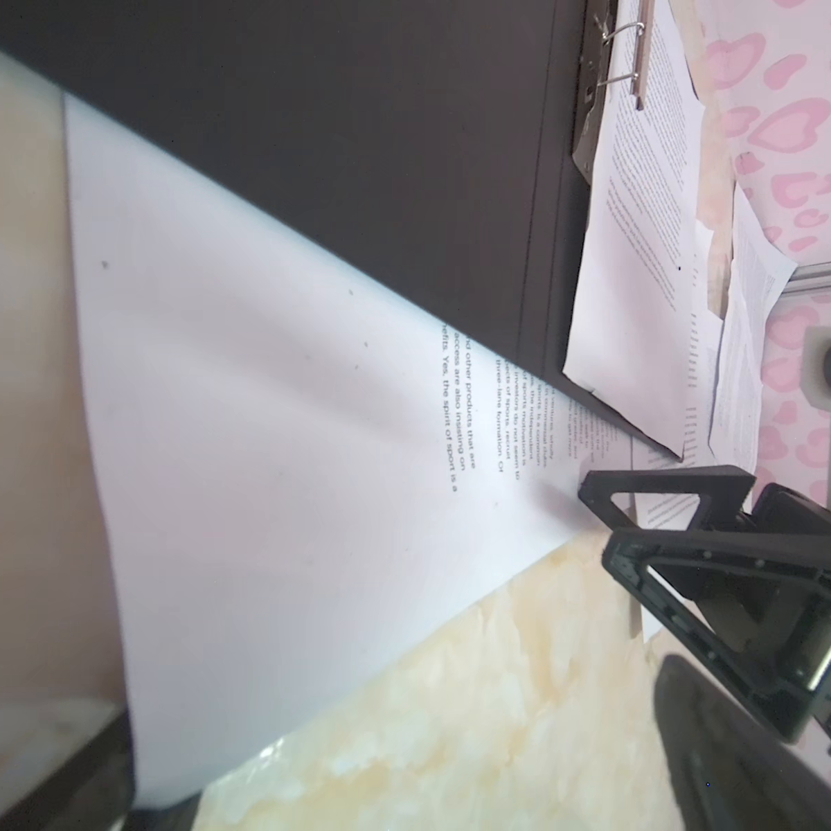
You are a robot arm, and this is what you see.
Report the horizontal and vertical correction that brings the gripper in line with the sheet at (338, 469). Answer in a sentence.

In the wrist camera view, aligning the jaws with the sheet at (338, 469) takes a move of 2.3 centimeters to the left and 2.1 centimeters up.

How far ahead, along the approach direction, is the sheet at (338, 469) from the gripper fingers? Answer in a sentence.

Along where the gripper points, the separation between its tips and the sheet at (338, 469) is 4.2 centimeters.

